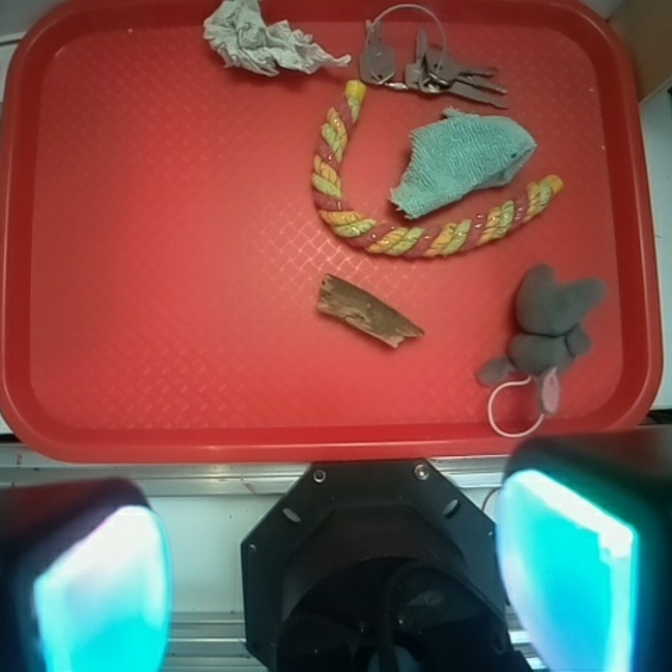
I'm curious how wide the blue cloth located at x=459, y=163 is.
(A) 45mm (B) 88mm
A

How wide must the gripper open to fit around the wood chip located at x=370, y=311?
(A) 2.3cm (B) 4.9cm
A

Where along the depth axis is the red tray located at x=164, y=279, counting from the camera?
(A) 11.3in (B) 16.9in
A

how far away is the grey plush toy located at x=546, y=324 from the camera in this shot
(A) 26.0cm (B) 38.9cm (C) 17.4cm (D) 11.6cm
A

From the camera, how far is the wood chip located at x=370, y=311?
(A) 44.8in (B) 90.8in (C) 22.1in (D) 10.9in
D

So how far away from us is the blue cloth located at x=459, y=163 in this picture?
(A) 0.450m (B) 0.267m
B

